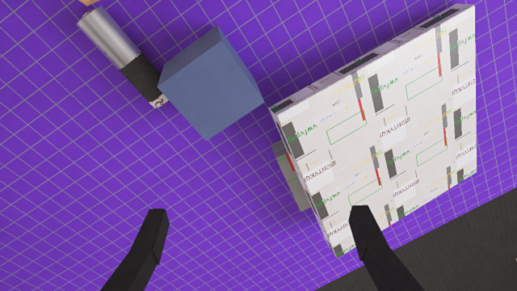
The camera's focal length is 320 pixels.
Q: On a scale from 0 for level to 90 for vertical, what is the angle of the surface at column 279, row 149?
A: 90°.
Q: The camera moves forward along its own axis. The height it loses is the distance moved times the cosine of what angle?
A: 32°.
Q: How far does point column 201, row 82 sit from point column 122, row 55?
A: 5 cm.
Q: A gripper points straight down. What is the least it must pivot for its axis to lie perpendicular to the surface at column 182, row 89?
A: 0°.
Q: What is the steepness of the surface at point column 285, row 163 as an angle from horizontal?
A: 0°.
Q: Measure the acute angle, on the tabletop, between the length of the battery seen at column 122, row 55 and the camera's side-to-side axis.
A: 58°.
